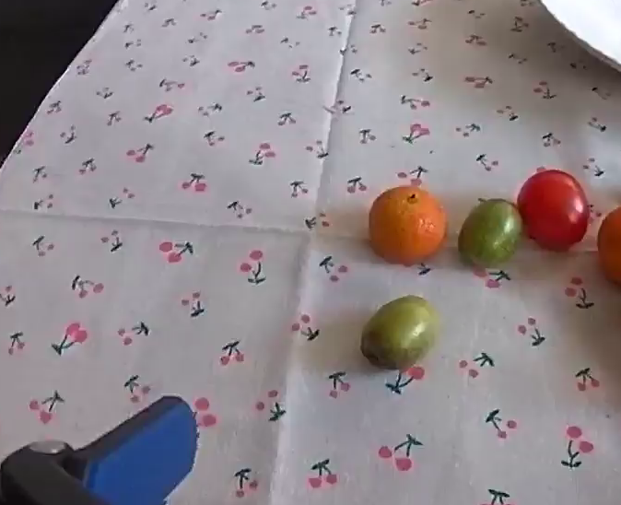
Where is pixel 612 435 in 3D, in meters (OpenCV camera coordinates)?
(0.119, 0.075, 0.249)

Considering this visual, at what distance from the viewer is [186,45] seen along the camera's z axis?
0.495 metres

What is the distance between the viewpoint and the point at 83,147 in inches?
16.15

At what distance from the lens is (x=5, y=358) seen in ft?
0.992

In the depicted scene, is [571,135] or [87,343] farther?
[571,135]

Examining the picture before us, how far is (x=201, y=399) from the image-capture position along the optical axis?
282 millimetres

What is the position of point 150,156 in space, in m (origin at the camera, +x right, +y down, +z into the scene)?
(-0.096, -0.056, 0.399)

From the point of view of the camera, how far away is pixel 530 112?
40.6 cm

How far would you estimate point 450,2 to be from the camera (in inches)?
20.34

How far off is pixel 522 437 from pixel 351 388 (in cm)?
7.3

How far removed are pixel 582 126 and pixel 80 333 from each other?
0.308 m

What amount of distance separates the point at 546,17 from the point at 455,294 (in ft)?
0.970

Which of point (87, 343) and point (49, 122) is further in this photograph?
point (49, 122)

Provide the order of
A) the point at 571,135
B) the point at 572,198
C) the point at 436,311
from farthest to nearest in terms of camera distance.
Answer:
the point at 571,135 → the point at 572,198 → the point at 436,311

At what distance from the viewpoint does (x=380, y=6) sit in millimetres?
516

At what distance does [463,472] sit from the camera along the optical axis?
248 mm

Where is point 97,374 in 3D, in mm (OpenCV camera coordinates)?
(-96, 54, 294)

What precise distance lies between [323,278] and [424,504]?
120 millimetres

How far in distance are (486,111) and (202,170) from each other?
0.177 m

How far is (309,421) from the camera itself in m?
0.270

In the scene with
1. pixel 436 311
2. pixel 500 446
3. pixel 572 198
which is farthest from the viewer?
pixel 572 198

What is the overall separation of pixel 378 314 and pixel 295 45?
26.6 centimetres
